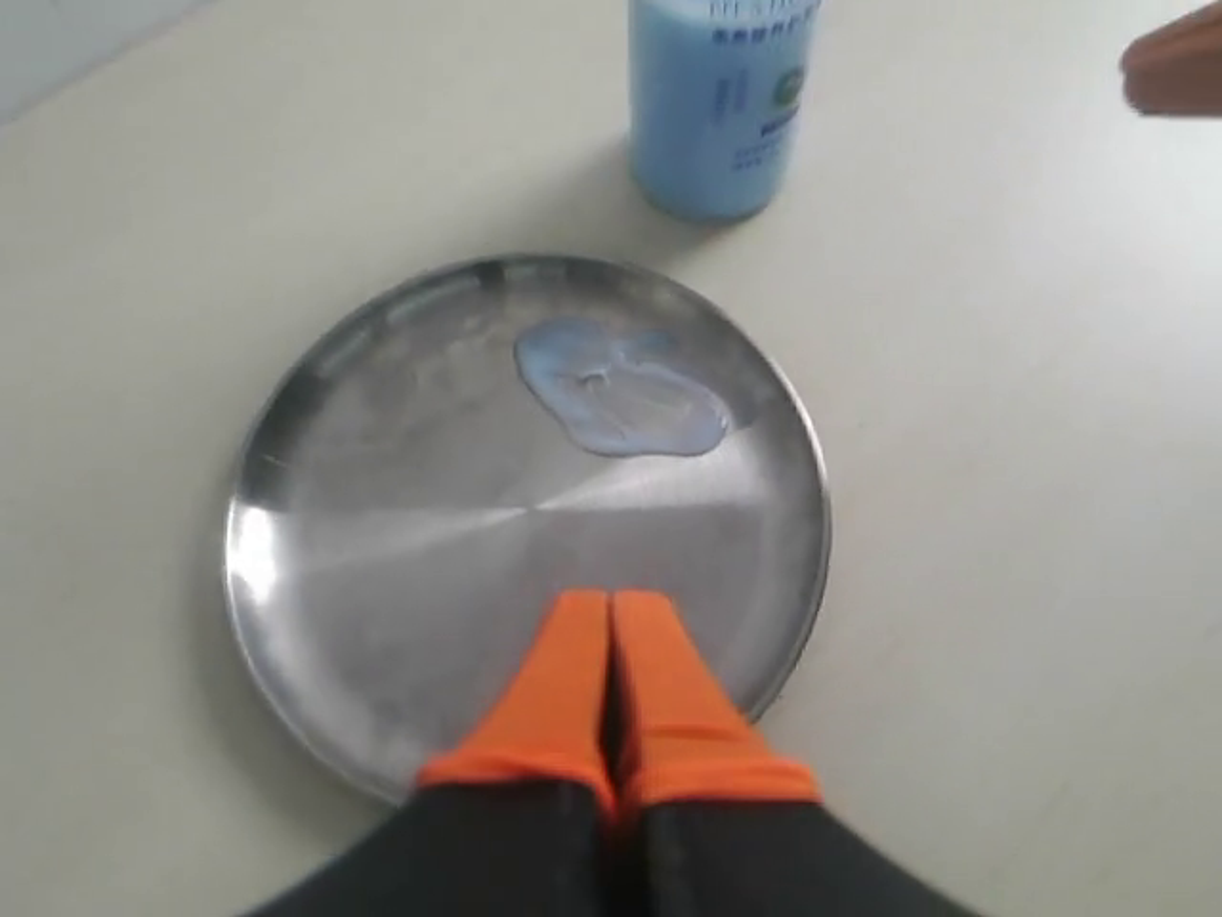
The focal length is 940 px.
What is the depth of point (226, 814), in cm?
37.5
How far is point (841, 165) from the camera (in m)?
0.511
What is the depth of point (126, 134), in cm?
55.1
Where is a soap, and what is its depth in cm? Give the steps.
Position in the image: (623, 388)
Endpoints: (527, 386), (709, 386)
Apparent span = 709 - 527 = 182 px
True span ≈ 8.7 cm
Depth = focal length × true span / apparent span = 940 × 8.7 / 182 = 44.9 cm
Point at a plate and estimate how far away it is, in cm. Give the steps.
Position in the image: (384, 535)
Endpoints: (226, 581), (817, 441)
Apparent span = √((817 - 226)² + (581 - 441)²) = 607 px
True span ≈ 26.5 cm
Depth = focal length × true span / apparent span = 940 × 26.5 / 607 = 41.0 cm
